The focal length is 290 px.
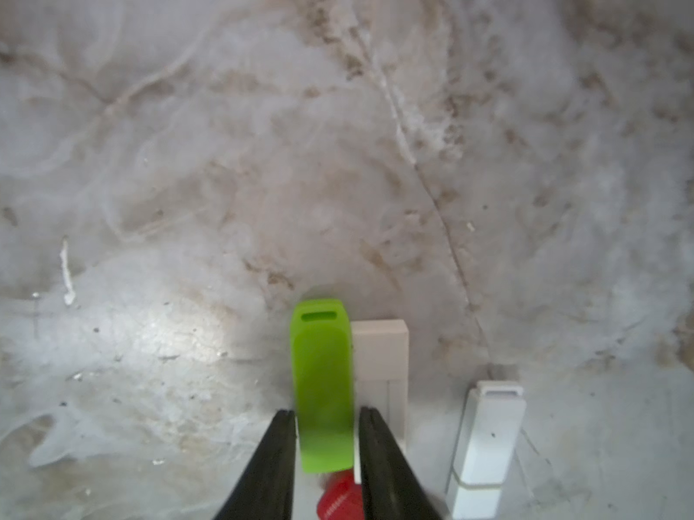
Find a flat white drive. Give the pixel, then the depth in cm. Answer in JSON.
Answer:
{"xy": [381, 347], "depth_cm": 9.3}

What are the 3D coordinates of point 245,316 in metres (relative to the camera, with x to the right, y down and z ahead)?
(-0.032, 0.017, 0.090)

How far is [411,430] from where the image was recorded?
0.11 m

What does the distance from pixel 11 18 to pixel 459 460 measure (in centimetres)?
17.9

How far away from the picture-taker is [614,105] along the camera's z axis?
90 mm

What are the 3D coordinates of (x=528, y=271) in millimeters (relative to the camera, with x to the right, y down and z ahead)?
(59, 4, 101)

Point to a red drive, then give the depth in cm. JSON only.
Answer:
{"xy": [336, 498], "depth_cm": 10.5}

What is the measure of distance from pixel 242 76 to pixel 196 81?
0.01 meters

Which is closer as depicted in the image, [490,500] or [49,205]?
[49,205]

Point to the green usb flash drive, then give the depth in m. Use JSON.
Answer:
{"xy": [322, 382], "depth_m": 0.087}

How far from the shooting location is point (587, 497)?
0.442ft

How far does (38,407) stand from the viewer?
0.09m

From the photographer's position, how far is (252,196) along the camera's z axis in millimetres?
81

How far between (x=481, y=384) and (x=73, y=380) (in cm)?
13.5

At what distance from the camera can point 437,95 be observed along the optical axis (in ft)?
0.27

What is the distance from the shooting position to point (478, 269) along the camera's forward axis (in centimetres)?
9.8

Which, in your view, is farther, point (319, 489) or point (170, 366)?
point (319, 489)

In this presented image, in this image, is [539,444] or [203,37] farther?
[539,444]

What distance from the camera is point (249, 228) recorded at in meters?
0.08

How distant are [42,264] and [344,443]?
10.2 centimetres
